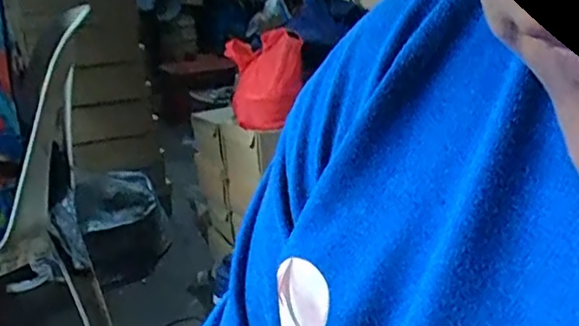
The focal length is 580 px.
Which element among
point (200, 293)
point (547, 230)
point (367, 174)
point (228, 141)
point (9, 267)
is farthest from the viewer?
point (200, 293)

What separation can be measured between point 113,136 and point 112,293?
70.9cm

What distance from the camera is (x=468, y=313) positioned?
0.158 meters

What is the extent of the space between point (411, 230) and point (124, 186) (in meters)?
1.588

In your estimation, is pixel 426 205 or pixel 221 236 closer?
pixel 426 205

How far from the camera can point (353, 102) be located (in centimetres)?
21.9

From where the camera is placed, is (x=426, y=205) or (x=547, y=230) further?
(x=426, y=205)

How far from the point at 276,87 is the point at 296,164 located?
905mm

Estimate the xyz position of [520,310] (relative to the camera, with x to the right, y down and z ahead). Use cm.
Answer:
(6.0, 3.9, 15.3)

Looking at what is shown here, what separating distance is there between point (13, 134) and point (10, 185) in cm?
9.4

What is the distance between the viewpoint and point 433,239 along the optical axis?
0.180m

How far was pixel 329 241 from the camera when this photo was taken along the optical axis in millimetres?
201

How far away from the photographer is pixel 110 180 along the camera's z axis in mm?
1619

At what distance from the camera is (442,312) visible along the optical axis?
0.522 feet

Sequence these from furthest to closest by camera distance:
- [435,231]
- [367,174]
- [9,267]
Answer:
1. [9,267]
2. [367,174]
3. [435,231]

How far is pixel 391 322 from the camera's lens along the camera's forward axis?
0.589 feet

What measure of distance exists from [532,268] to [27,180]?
90.9 cm

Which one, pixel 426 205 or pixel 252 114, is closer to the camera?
pixel 426 205

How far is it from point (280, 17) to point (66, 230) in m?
1.813

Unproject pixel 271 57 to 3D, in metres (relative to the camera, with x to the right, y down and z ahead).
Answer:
(-0.034, -0.204, 1.133)

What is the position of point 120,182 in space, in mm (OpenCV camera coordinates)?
(-486, 56, 1676)

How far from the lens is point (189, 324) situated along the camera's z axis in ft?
4.677

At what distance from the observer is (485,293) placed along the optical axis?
6.23 inches
